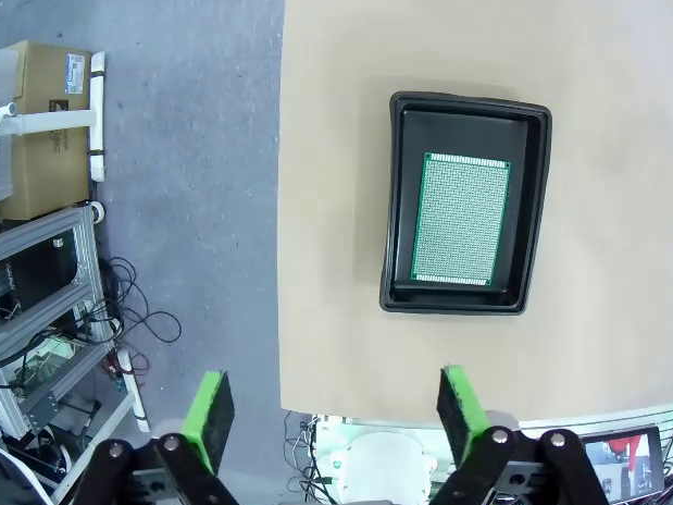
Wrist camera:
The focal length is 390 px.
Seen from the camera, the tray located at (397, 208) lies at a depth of 32.7 cm.
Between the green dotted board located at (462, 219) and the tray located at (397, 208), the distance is 6.7 cm.
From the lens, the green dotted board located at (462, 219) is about 34.5 cm away.
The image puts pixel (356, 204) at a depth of 35.3 cm.
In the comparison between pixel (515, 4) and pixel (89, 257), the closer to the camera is pixel (515, 4).
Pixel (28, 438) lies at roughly 147.4 cm from the camera.
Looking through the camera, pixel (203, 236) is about 133.0 cm away.
